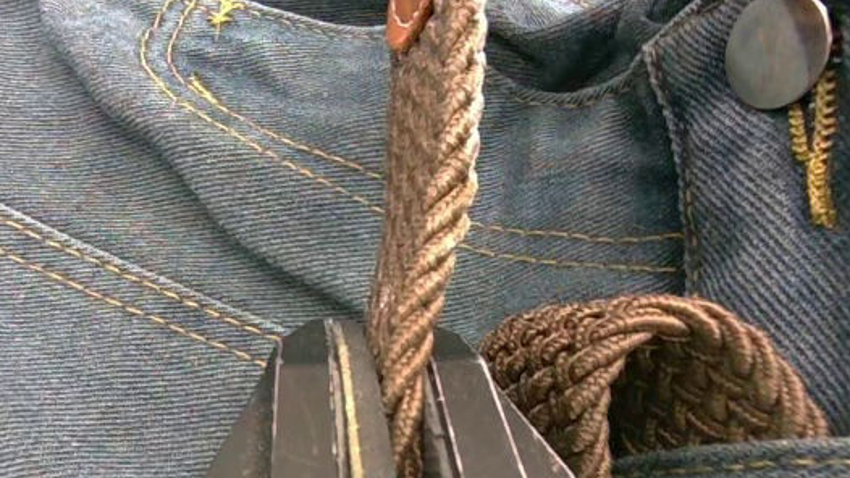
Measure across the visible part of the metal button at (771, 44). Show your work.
True span ≈ 1.5 cm
Edge pixels: (734, 26), (822, 70)
Apparent span = √((822 − 734)² + (70 − 26)²) = 98 px
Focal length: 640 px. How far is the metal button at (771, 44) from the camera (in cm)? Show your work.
Distance = focal length × true span / apparent span = 640 × 1.5 / 98 = 9.8 cm
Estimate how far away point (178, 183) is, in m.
0.12
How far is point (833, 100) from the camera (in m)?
0.09
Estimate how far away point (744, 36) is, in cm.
9.8
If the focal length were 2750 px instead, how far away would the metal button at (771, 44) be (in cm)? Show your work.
Distance = focal length × true span / apparent span = 2750 × 1.5 / 98 = 42.1 cm
